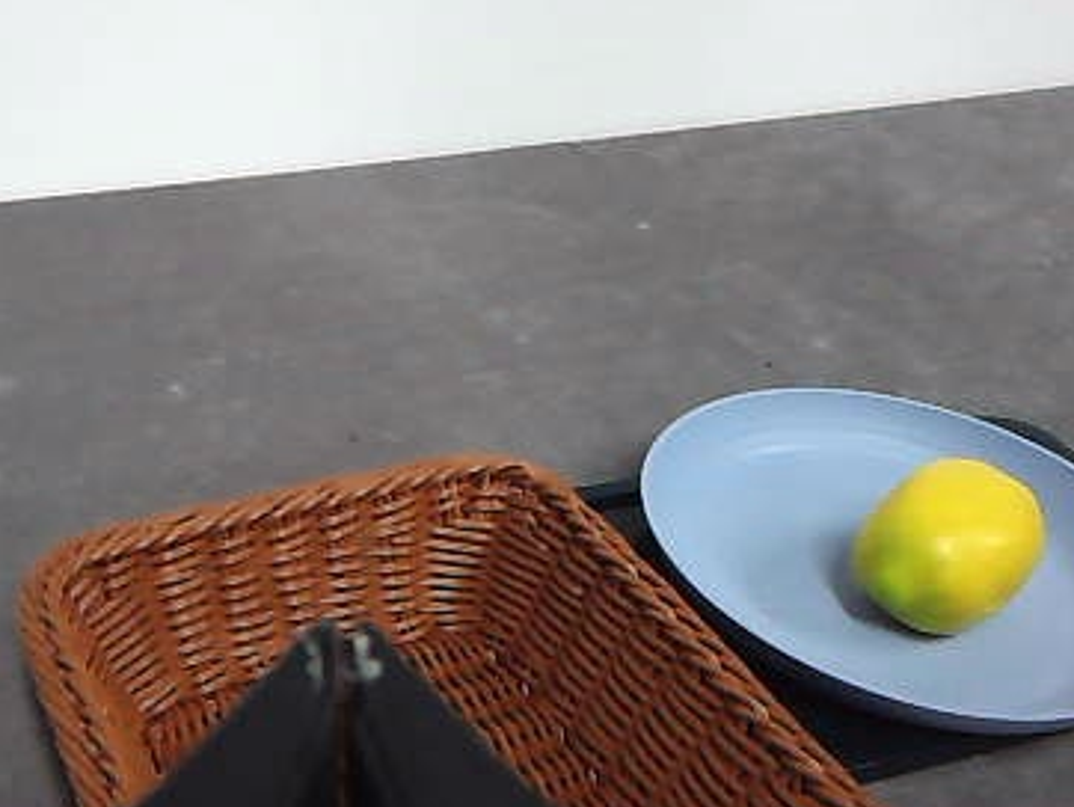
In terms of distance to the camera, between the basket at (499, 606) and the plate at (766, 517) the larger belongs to the plate.
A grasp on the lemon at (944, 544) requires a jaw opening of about 0.067m.
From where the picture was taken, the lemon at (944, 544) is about 0.473m away.
